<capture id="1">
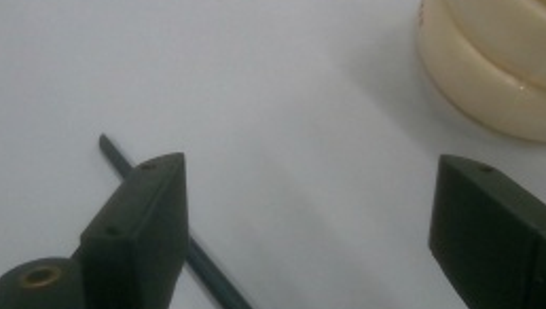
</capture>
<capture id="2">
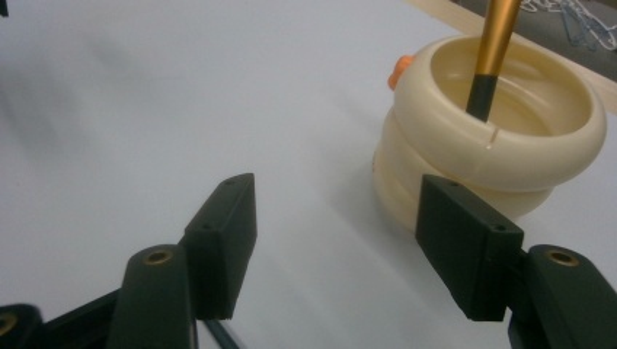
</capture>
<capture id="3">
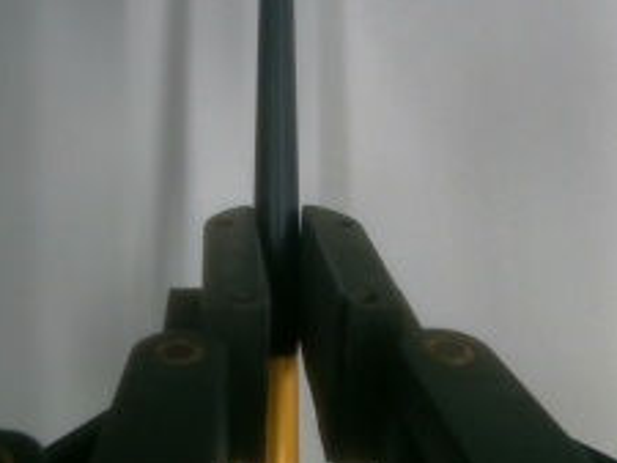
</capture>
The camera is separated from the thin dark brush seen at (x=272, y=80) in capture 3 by 3.6 inches.
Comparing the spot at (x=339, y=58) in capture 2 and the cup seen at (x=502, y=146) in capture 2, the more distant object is the spot at (x=339, y=58) in capture 2.
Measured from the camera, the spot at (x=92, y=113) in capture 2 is 10.7 inches away.
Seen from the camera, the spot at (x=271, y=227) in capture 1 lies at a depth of 7.0 inches.
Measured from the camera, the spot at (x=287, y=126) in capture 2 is 10.6 inches away.
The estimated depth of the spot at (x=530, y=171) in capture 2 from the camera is 5.5 inches.
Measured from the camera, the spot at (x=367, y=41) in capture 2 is 13.8 inches away.
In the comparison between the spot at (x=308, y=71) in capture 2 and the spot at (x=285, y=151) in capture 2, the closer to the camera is the spot at (x=285, y=151) in capture 2.
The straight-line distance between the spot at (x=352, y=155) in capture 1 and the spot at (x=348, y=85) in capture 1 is 1.4 inches.
